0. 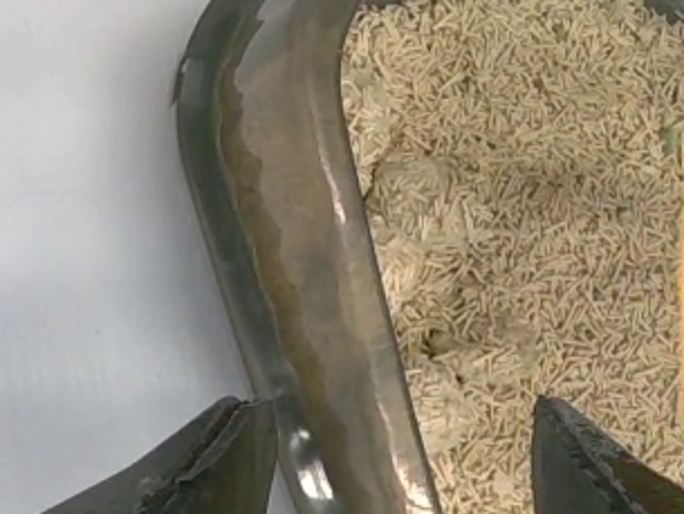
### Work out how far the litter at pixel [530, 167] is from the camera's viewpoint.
32.0cm

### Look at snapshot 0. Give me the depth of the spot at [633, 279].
31.9cm

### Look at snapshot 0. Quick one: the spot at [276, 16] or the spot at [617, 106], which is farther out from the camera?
The spot at [617, 106]

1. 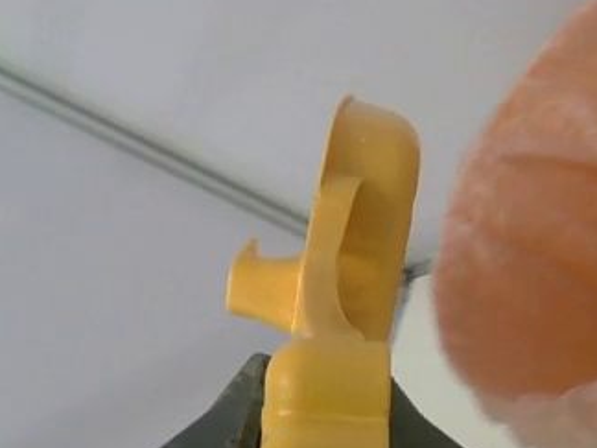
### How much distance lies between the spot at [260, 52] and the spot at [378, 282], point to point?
57.3cm

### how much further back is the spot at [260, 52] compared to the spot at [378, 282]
54.6cm

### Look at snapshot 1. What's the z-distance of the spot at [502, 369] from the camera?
34.7cm

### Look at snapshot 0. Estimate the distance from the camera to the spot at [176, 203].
30.5cm

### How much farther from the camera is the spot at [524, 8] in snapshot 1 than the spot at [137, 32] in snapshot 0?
19.6cm

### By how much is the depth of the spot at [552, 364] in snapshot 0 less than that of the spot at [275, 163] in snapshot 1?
57.1cm

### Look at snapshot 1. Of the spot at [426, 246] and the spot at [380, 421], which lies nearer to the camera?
The spot at [380, 421]

